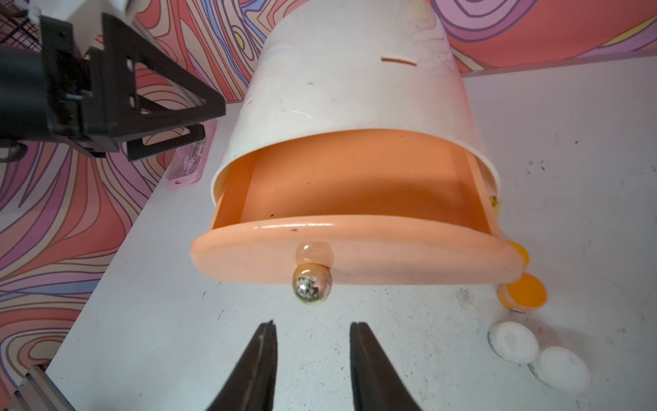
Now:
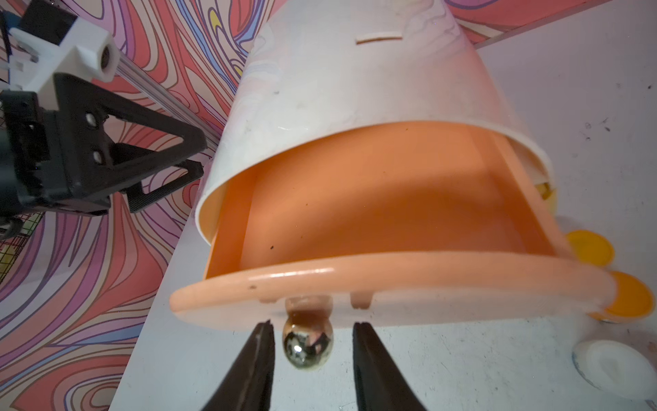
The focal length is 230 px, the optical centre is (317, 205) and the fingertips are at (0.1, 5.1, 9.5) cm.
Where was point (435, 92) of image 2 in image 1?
[434, 115]
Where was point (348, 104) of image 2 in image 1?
[373, 109]
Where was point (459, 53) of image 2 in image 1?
[453, 86]
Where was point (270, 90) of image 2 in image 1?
[300, 80]
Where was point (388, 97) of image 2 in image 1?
[402, 110]
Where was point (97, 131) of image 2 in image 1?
[133, 77]
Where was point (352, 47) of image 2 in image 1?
[378, 62]
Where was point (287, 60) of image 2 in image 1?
[317, 55]
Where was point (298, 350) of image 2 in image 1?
[304, 289]
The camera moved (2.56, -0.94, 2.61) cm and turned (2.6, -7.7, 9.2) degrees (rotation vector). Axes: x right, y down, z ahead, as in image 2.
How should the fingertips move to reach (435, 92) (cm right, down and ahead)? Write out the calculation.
Same point in image 1: (434, 115)
Lens distortion: small, but non-square pixels can throw off triangulation
Depth ≈ 10.1 cm
Right of the camera ≈ 5.2 cm
Down from the camera ≈ -4.6 cm
Offset = (right, down, depth) - fingertips = (5.2, -4.6, 10.1) - (0.1, 5.1, 9.5) = (5.1, -9.7, 0.6) cm
Between the fingers? no
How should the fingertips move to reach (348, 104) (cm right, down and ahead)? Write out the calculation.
Same point in image 1: (373, 109)
Lens distortion: small
With the camera's turn undone = (373, 109) rotated by (-2.6, 7.7, -9.2) degrees = (390, 107)
Shift in x = 390 - 348 = 42 px
Pixels from centre = 390 - 317 = 73 px
Depth = (focal length · move right - pixels from centre · move ahead) / shift = (230 · 2.56 - 73 · 2.61) / 42 = (588.8 - 190.53) / 42 = 398.27 / 42 = 9.5 cm
Right of the camera ≈ 1.3 cm
Down from the camera ≈ -3.8 cm
Offset = (right, down, depth) - fingertips = (1.3, -3.8, 9.5) - (0.1, 5.1, 9.5) = (1.2, -8.9, 0.0) cm
Between the fingers? no
